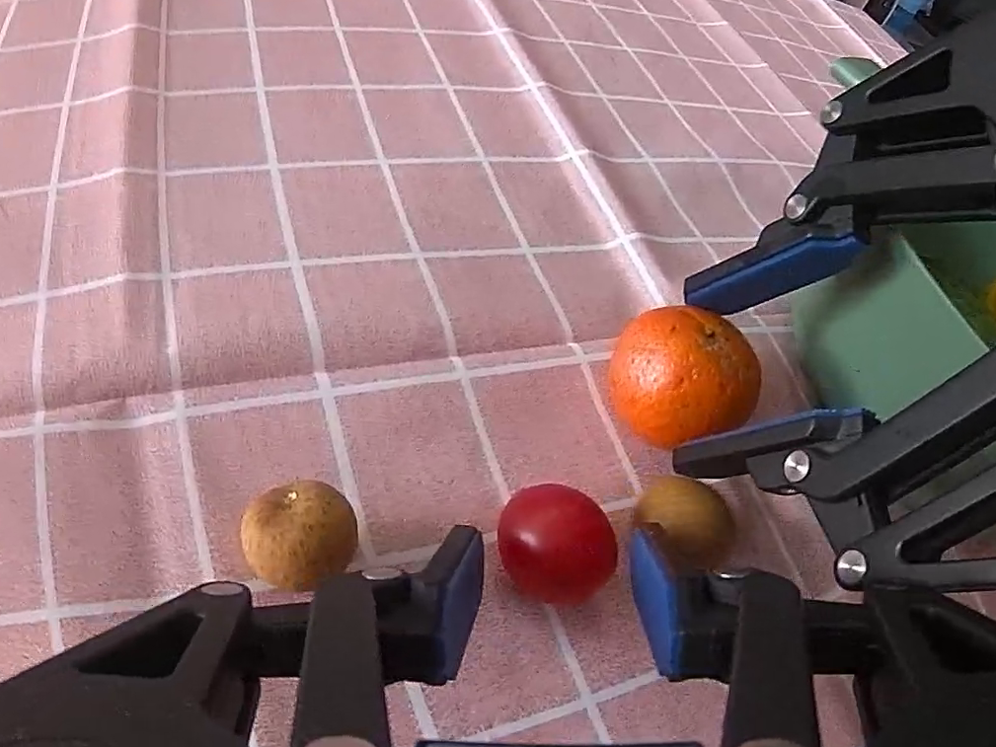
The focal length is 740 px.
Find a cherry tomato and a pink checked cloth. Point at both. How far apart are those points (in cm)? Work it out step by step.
Cherry tomato: pixel (558, 541), depth ≈ 16.2 cm
Pink checked cloth: pixel (152, 211), depth ≈ 19.6 cm
Gap in the image plane ≈ 15.1 cm
Depth gap = 19.6 − 16.2 = 3.4 cm
Distance = √(gap in the image plane² + depth gap²) = √(15.1² + 3.4²) = 15.5 cm
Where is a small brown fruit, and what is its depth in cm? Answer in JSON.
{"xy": [295, 532], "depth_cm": 14.1}
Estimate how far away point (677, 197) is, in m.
0.290
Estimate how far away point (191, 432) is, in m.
0.165
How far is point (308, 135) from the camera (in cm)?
24.0
